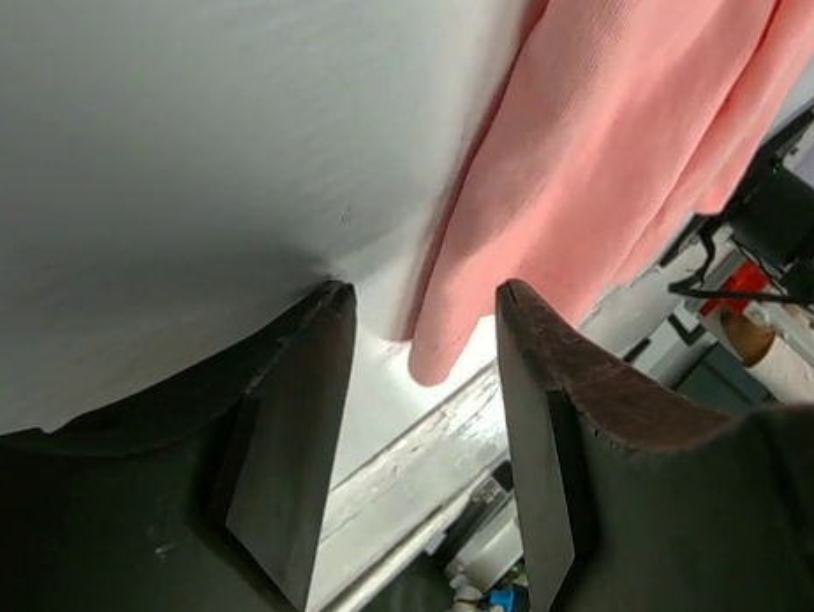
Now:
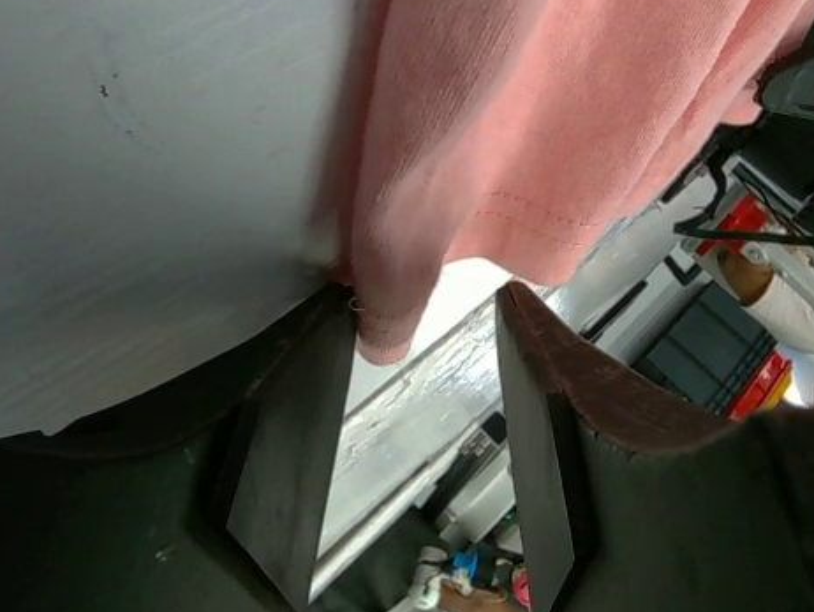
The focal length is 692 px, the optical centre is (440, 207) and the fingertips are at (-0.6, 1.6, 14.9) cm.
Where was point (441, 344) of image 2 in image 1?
[457, 395]
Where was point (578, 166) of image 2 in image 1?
[581, 250]
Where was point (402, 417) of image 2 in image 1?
[420, 460]
